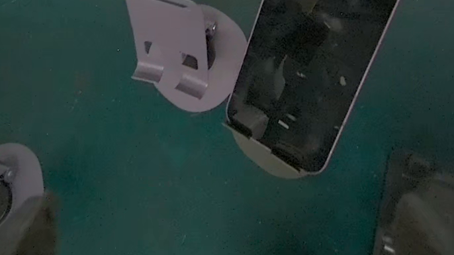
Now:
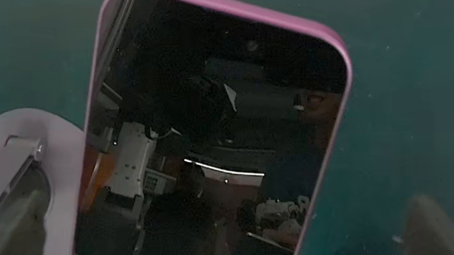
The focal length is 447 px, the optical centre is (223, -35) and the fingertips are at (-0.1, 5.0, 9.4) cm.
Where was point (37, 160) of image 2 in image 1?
[210, 34]
